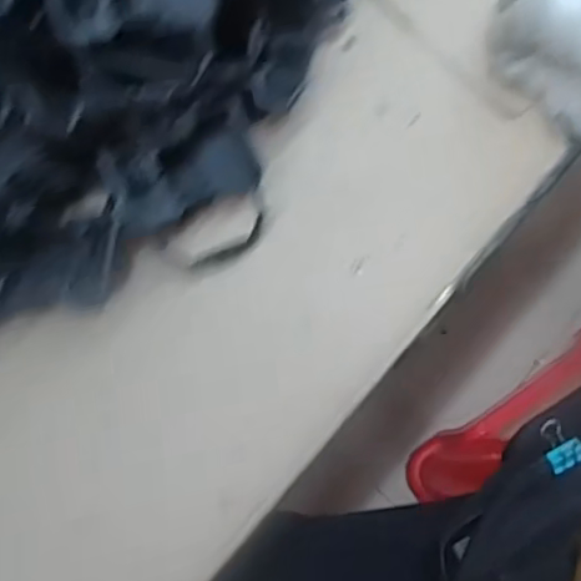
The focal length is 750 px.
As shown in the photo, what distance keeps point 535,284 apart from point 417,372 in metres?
0.216

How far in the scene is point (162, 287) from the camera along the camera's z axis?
371 mm

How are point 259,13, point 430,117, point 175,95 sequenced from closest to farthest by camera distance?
point 175,95, point 259,13, point 430,117

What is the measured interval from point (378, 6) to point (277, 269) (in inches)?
6.13

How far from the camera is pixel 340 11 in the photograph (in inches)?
15.68

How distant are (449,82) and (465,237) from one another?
0.084m

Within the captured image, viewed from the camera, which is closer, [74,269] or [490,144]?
[74,269]

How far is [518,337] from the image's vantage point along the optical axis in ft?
3.507

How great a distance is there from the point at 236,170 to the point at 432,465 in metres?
0.725

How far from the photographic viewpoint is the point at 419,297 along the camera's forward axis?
0.369 meters

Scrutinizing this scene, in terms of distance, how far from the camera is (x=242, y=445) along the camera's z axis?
0.357 m

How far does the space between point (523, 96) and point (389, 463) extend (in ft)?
2.358

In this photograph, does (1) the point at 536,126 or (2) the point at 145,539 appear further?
(1) the point at 536,126

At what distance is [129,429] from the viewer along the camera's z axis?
35.7cm

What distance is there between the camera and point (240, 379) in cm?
36.5

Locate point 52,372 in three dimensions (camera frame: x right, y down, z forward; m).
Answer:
(-0.113, 0.039, 0.364)

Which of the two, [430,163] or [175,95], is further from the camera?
[430,163]

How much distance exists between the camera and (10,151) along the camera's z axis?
0.328 m

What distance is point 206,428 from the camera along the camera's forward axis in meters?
0.359

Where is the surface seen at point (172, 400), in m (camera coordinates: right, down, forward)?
(-0.056, 0.053, 0.362)

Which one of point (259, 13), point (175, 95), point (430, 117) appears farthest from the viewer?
point (430, 117)

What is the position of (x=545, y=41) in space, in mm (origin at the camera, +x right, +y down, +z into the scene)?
(122, -119, 355)

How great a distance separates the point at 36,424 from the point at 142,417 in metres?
0.050
